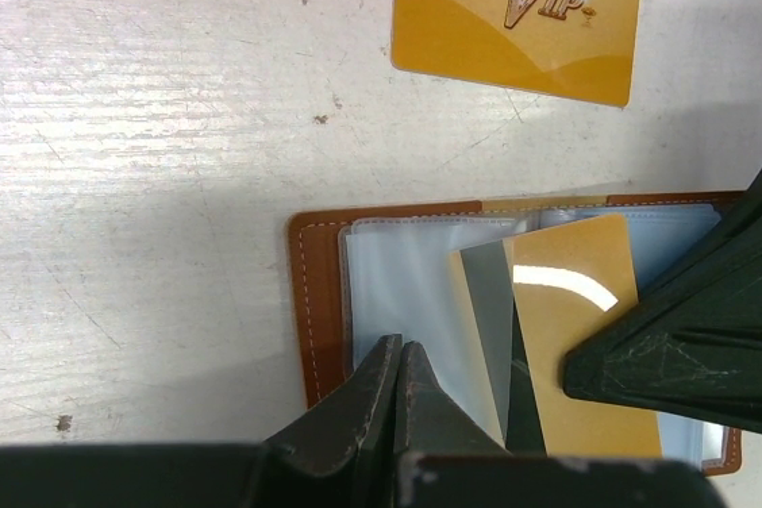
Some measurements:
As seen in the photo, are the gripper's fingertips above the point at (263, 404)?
yes
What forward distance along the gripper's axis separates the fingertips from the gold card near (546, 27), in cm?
around 8.3 centimeters
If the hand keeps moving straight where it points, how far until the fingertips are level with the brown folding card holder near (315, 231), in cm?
around 2.1 centimeters
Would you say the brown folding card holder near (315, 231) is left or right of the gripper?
left
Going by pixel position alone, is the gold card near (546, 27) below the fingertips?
no
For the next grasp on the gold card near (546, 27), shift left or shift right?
right
